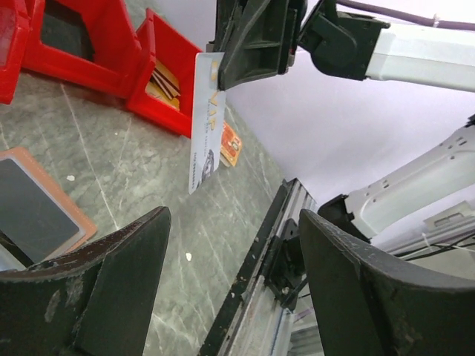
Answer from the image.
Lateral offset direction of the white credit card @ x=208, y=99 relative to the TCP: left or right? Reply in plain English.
From what I can see, left.

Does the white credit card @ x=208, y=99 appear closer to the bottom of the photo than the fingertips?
No.

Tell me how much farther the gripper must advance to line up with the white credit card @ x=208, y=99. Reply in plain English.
7.0 cm or so.

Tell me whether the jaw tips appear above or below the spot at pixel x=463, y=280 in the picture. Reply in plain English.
In the picture, the jaw tips are above the spot at pixel x=463, y=280.

